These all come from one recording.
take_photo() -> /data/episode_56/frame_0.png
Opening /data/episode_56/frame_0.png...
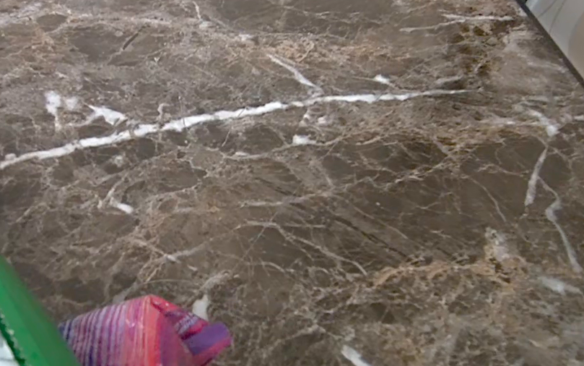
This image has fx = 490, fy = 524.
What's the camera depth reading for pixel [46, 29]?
26.0 cm or so.
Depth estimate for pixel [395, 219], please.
23.0 cm, roughly.
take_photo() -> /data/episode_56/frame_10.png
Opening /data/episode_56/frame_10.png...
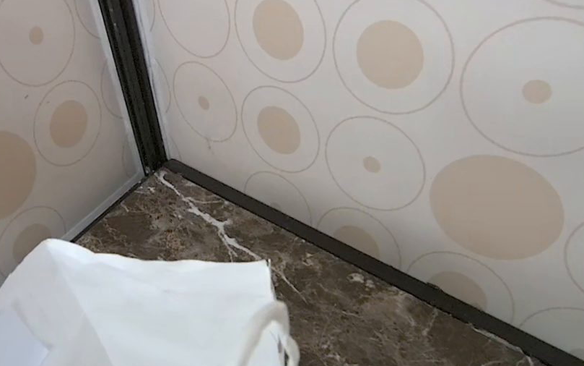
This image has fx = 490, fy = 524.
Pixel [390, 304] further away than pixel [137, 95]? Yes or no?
no
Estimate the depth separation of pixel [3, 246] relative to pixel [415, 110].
Pixel [3, 246] sits 8.3 cm further back.
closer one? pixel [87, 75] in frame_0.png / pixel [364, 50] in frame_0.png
It looks like pixel [87, 75] in frame_0.png is nearer.
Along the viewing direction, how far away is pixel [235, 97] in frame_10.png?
Pixel [235, 97] in frame_10.png sits about 57.5 cm away.
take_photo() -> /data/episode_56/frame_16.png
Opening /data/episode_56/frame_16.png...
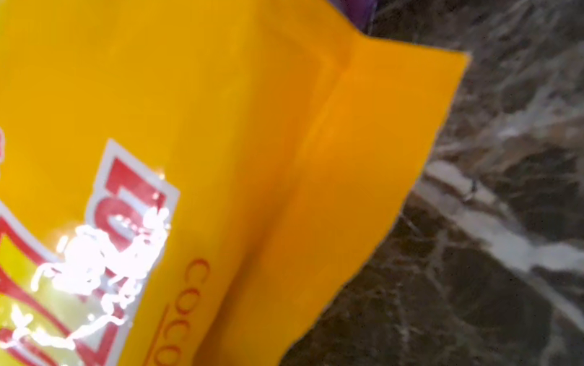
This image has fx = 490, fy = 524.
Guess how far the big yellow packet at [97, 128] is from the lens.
7.0 cm from the camera.
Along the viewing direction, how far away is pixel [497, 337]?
11.4 cm from the camera.
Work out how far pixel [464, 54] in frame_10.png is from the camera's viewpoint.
That's 41.8 cm.
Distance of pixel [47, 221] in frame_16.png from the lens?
Around 7.2 cm.
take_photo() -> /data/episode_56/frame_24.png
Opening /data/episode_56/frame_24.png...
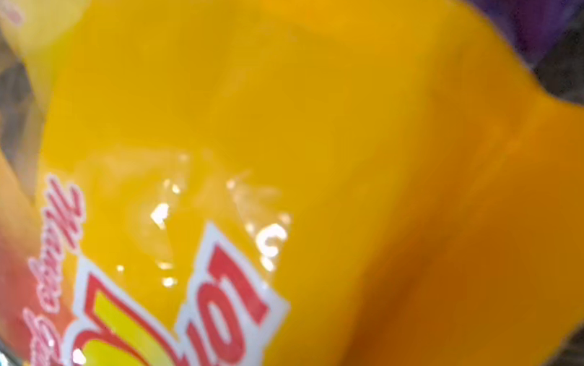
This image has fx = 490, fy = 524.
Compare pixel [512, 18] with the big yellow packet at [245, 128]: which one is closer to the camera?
It's the big yellow packet at [245, 128].
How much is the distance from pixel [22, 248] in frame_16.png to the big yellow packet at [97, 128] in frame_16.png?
My estimate is 2.3 cm.
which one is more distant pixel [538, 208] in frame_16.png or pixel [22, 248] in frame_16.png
Looks like pixel [538, 208] in frame_16.png.
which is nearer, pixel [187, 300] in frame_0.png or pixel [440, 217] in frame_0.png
I'd say pixel [187, 300] in frame_0.png.
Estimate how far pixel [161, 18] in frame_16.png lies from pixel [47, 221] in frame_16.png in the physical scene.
3.4 cm
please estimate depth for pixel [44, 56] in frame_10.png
52.4 cm.
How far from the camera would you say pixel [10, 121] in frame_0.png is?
Somewhere near 21.2 cm.
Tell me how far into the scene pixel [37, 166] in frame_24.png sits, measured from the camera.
Roughly 6.9 cm from the viewpoint.
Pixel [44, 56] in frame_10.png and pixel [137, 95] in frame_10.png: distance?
I get 13.6 cm.
